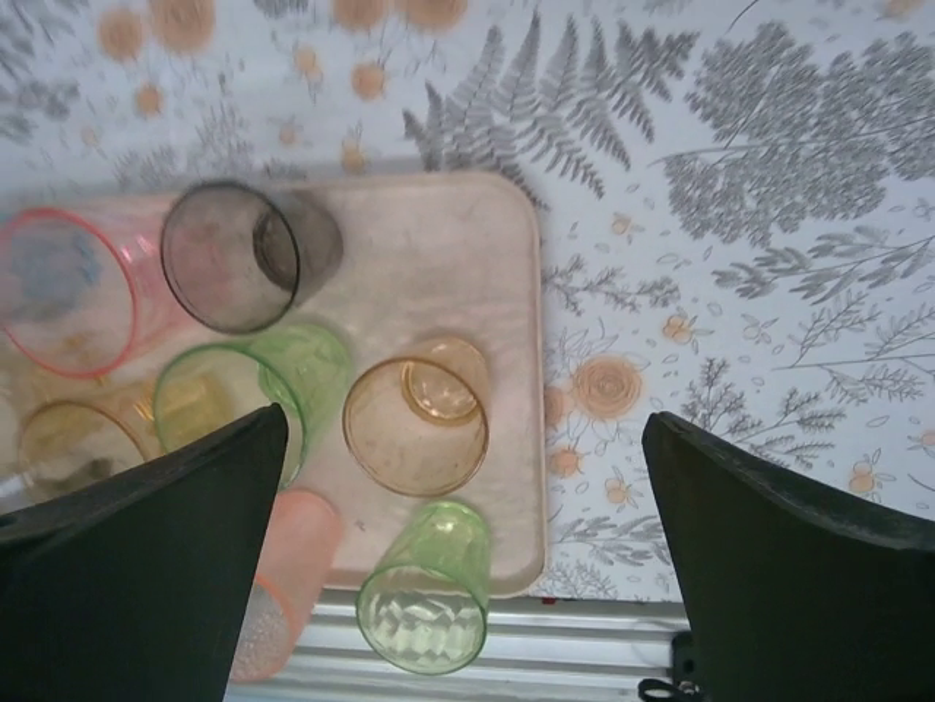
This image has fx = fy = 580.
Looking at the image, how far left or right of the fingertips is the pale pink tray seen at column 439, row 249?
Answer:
Around 17 mm to the left.
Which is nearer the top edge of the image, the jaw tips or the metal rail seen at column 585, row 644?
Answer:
The jaw tips are nearer the top of the image than the metal rail seen at column 585, row 644.
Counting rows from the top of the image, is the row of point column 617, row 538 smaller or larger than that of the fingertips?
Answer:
The row number is larger for point column 617, row 538.
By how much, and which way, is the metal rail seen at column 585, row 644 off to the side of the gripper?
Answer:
Close to 80 mm to the right.
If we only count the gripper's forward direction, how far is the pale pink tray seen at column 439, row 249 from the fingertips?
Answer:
Something like 177 mm.
